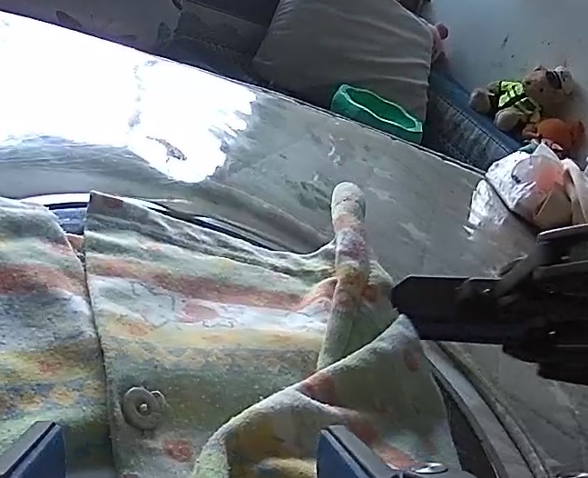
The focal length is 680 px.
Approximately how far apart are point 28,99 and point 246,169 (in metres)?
0.127

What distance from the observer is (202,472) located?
159 millimetres

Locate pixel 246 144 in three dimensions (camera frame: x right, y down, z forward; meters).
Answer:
(-0.029, -0.059, 0.417)

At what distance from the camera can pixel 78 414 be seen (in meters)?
0.171

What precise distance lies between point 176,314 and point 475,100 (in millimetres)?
2073

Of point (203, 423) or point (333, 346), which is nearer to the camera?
point (203, 423)

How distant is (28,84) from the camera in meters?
0.338

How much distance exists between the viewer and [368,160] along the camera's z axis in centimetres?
52.0

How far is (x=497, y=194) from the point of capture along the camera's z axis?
2.221ft

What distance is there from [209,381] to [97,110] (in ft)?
0.653

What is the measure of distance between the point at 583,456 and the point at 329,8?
5.934ft

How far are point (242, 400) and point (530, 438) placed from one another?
15.8 cm

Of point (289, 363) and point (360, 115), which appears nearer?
point (289, 363)

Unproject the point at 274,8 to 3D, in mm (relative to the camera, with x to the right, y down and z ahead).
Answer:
(-45, -693, 1960)

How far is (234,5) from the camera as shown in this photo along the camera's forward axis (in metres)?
1.894

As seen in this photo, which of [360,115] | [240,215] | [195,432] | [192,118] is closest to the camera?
[195,432]

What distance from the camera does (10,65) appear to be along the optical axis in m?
0.346

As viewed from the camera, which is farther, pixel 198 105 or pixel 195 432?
pixel 198 105

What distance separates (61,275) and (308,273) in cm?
12.6

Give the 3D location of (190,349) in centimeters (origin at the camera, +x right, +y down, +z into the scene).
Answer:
(-3.4, 3.6, 21.8)

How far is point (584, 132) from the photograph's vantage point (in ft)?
6.526

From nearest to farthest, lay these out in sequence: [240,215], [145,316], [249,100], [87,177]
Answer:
[145,316] → [87,177] → [240,215] → [249,100]

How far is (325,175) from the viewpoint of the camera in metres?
0.439
